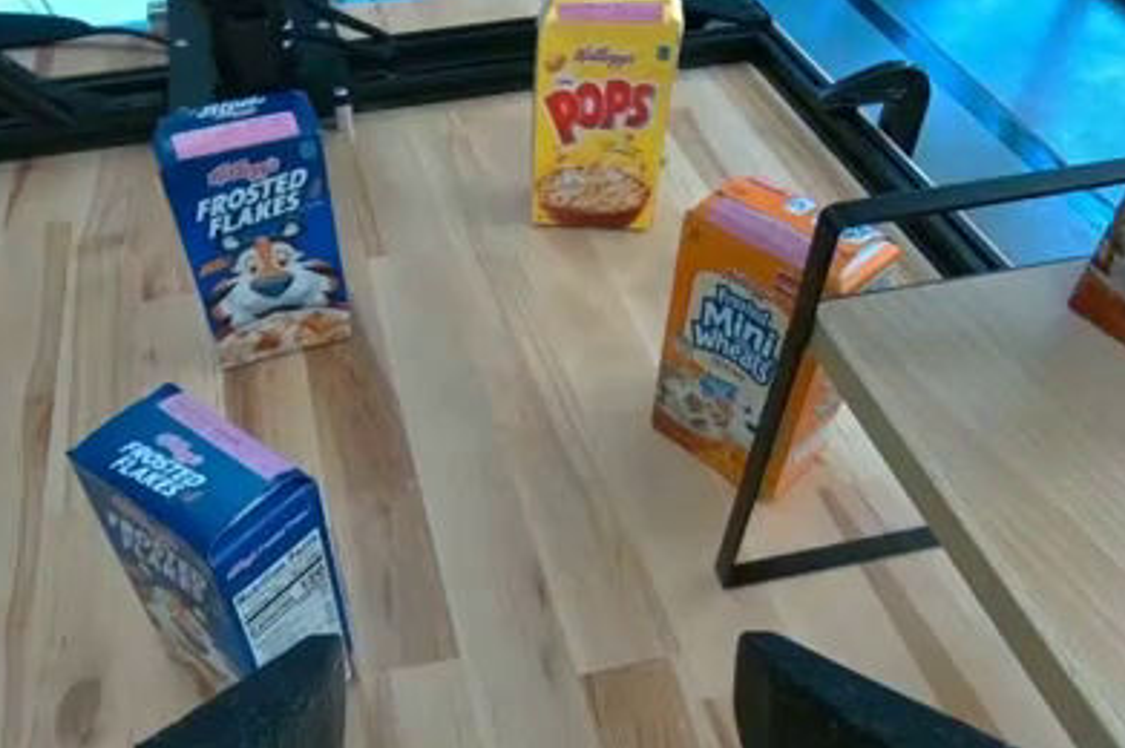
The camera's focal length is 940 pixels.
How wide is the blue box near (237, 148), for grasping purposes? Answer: Somewhere near 2.8 inches.
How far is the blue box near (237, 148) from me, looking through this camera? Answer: Looks like 16.2 inches.
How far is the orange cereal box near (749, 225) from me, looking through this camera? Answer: 14.1 inches, roughly.
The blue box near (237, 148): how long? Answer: Around 4.9 inches long.
